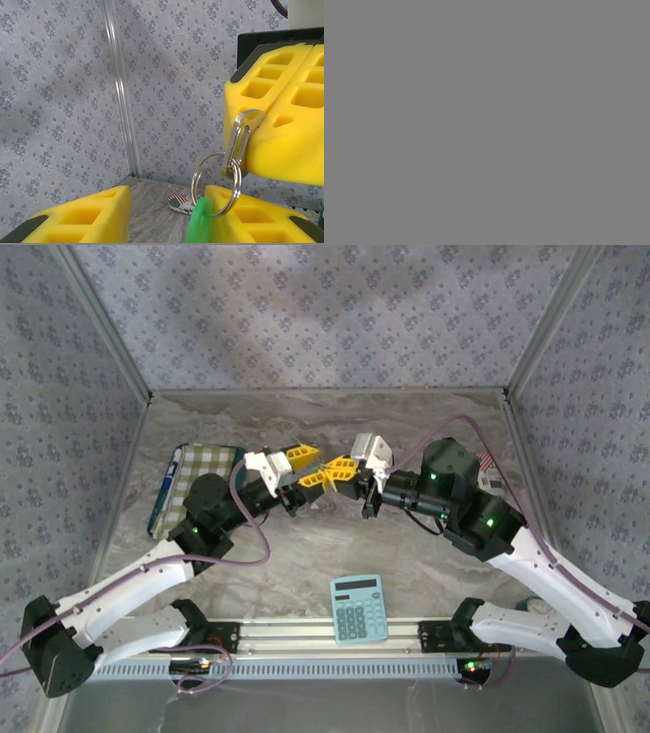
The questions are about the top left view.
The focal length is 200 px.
The in-plane displacement between the gripper axis and the silver clip at (242, 142) amounts to 1.0 inches to the right and 1.5 inches up.
The distance between the lens and the silver clip at (242, 142) is 2.6 inches.
